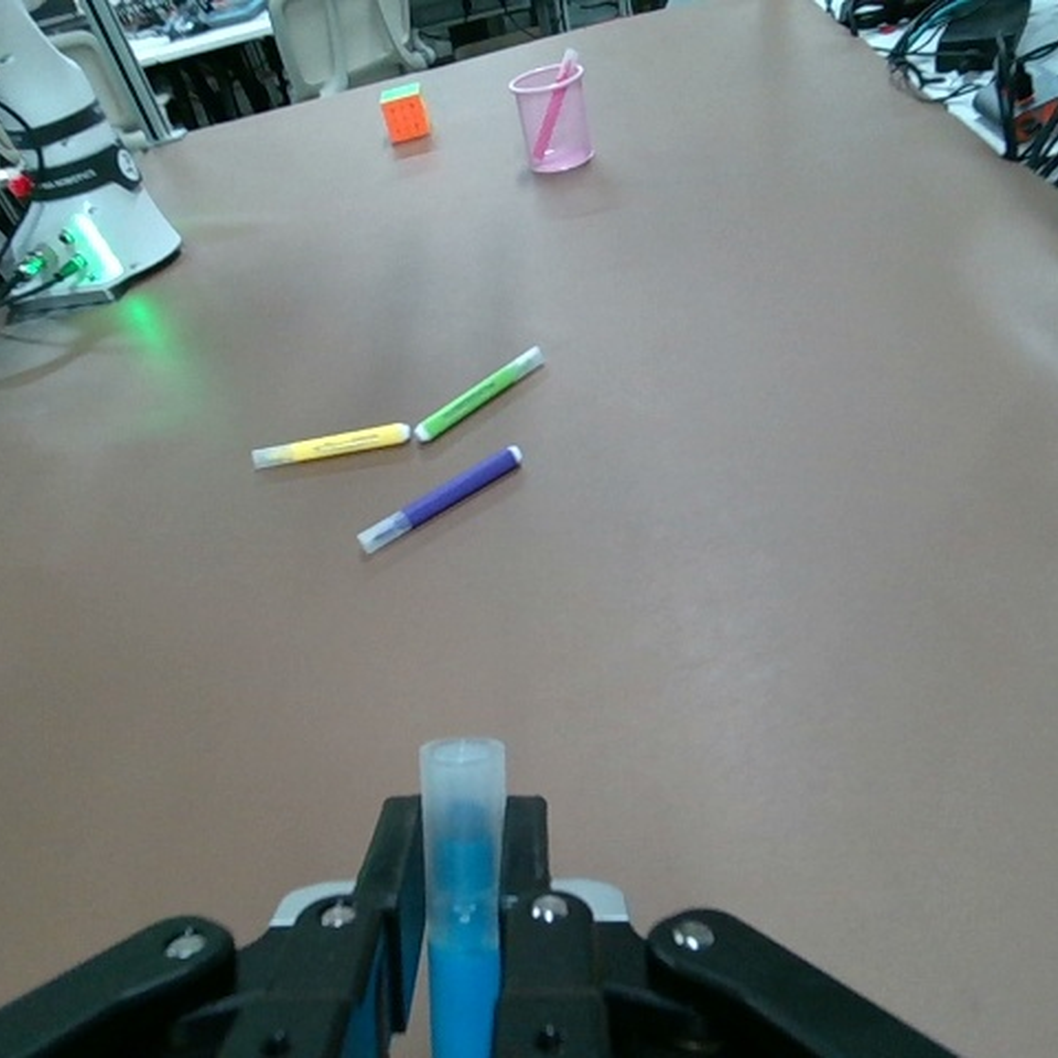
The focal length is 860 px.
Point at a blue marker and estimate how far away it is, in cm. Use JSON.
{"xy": [463, 770], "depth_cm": 14.8}
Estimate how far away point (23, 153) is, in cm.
101.2
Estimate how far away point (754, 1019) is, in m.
0.09
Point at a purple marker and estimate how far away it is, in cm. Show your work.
Pixel: (450, 494)
Opposite edges: (363, 544), (521, 452)
Apparent size = √((521 - 363)² + (544 - 452)²) = 183 px
Actual size ≈ 13.1 cm
Depth = focal length · actual size / apparent size = 860 · 13.1 / 183 = 61.6 cm
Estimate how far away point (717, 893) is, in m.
0.37
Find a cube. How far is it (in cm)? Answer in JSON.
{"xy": [406, 111], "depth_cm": 127.4}
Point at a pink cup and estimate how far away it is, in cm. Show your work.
Pixel: (547, 100)
Opposite edges: (545, 68), (557, 171)
Apparent size = √((557 - 545)² + (171 - 68)²) = 104 px
Actual size ≈ 12.8 cm
Depth = focal length · actual size / apparent size = 860 · 12.8 / 104 = 105.8 cm
